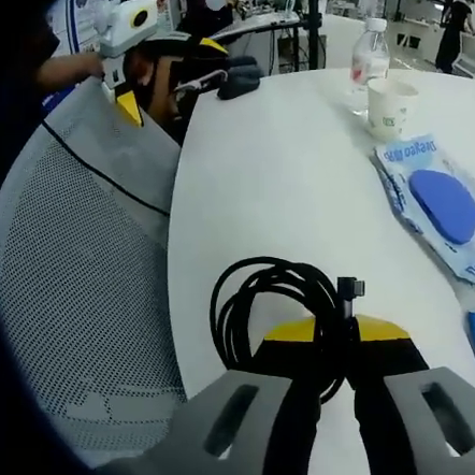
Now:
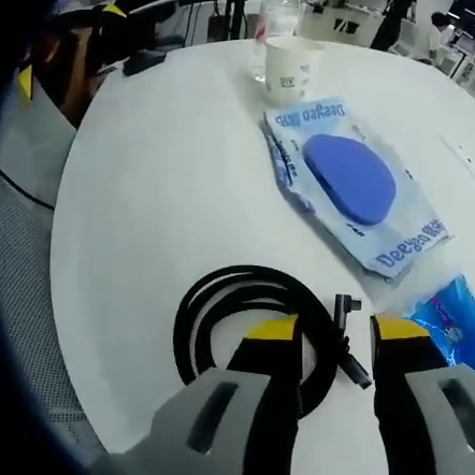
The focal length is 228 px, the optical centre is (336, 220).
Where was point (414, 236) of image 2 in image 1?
out of view
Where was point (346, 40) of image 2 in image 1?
[412, 55]
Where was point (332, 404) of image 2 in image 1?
hidden
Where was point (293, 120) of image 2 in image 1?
[397, 156]
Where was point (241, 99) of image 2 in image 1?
[347, 132]
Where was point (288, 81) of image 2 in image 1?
[390, 120]
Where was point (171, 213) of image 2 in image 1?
[307, 229]
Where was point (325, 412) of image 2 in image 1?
hidden
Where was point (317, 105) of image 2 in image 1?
[415, 143]
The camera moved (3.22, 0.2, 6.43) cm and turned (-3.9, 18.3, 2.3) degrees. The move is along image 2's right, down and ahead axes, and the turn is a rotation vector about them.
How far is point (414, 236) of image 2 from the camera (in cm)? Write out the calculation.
In image 1: out of view, so can't triangulate
Depth ≈ 19.3 cm
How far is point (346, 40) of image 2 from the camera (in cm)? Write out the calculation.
In image 1: (412, 55)
Lens distortion: too large to triangulate
Depth ≈ 316.6 cm
